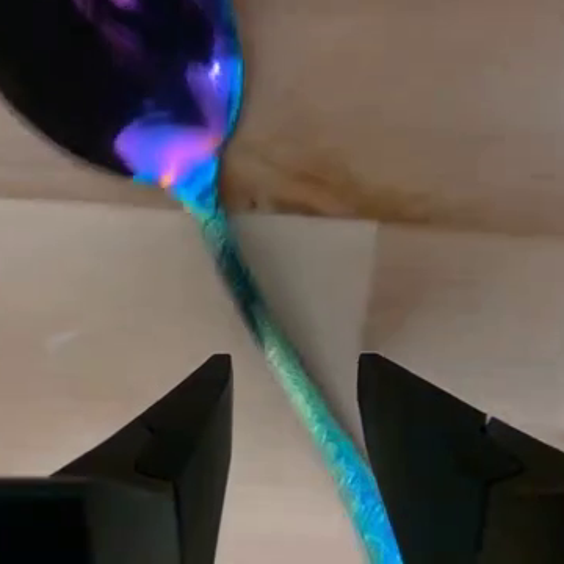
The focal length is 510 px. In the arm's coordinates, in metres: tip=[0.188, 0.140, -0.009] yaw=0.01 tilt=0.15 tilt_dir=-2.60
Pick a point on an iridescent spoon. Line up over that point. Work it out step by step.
Iridescent spoon: at (118, 71)
Going straight down, the gripper lands at: (306, 349)
Error right in the picture ≈ -0.037 m
Error up in the picture ≈ 0.059 m
Picture right, in the arm's axes = (cos(yaw), sin(yaw)) = (cos(0.01), sin(0.01)) = (1.000, 0.010)
Picture up, in the arm's axes = (-sin(yaw), cos(yaw)) = (-0.010, 1.000)
Move = error right · picture right + error up · picture up = -0.037 · (1.000, 0.010) + 0.059 · (-0.010, 1.000) = (-0.038, 0.059) m
Goal = tip + move = (0.188, 0.140) + (-0.038, 0.059) = (0.150, 0.199) m
Length of the move = √((-0.038)² + 0.059²) = 0.070 m
Lined up to begin with (within 0.02 m)? 0.070 ≥ 0.02, so no
